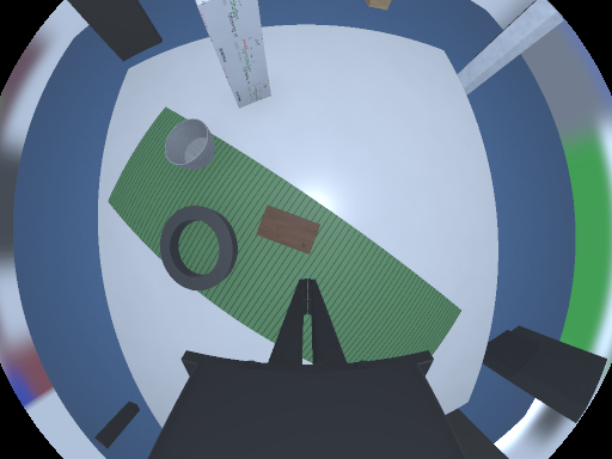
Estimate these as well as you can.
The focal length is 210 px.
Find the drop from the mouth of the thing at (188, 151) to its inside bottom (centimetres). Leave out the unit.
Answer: 4
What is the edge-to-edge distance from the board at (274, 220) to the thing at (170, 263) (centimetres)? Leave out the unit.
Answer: 3
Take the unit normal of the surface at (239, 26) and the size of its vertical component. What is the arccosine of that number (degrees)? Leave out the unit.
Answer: 90
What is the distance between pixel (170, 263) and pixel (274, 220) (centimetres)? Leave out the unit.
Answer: 16
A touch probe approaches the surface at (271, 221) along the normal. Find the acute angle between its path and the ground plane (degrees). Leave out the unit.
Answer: 89
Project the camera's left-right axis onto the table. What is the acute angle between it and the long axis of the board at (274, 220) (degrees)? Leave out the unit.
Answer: 20
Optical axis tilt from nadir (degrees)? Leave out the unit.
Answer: 3
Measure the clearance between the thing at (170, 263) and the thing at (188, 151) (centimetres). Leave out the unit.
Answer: 5
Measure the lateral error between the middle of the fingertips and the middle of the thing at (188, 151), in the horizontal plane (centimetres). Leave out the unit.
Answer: 21
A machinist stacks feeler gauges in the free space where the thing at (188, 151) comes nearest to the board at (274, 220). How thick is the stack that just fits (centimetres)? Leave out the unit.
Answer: 10
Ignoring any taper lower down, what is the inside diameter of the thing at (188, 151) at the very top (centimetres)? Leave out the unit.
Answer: 6
